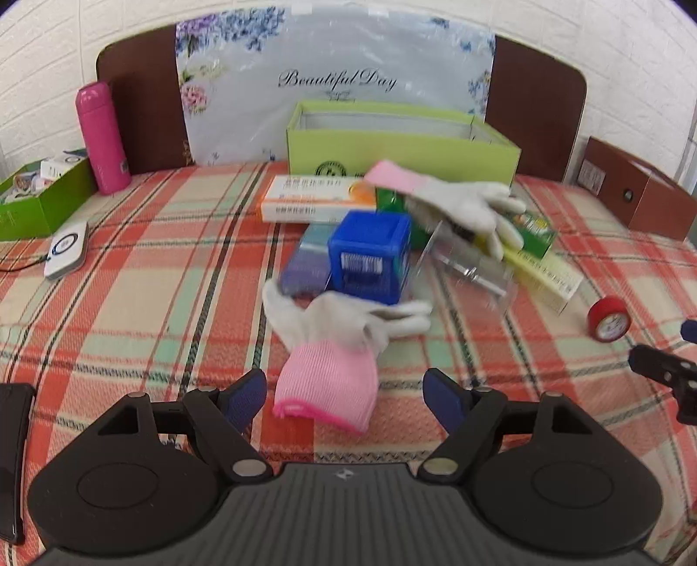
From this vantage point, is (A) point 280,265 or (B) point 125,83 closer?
(A) point 280,265

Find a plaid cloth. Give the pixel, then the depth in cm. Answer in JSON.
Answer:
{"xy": [131, 304], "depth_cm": 24.7}

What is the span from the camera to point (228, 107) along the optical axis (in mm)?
412

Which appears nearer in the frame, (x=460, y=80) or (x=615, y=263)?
(x=615, y=263)

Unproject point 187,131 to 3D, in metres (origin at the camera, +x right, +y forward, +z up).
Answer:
(-0.252, 0.430, 0.263)

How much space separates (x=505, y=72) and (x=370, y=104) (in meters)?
0.237

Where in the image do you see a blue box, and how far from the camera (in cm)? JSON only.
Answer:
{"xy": [369, 256], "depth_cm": 22.7}

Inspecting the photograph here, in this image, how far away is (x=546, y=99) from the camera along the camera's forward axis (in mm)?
405

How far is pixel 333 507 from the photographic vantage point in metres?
0.049

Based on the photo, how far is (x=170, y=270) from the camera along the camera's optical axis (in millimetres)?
281

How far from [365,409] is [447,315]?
129 millimetres

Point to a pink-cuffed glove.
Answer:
(335, 348)

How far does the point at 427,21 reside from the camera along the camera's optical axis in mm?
333

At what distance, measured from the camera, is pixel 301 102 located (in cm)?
41.9

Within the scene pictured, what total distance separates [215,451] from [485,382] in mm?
200

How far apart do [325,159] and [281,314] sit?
19.3 cm

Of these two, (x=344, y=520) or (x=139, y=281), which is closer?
(x=344, y=520)

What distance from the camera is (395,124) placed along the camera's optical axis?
0.446 m

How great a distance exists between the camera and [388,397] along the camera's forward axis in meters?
0.202

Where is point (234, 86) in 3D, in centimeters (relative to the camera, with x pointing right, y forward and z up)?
(-16.4, 39.0, 31.0)
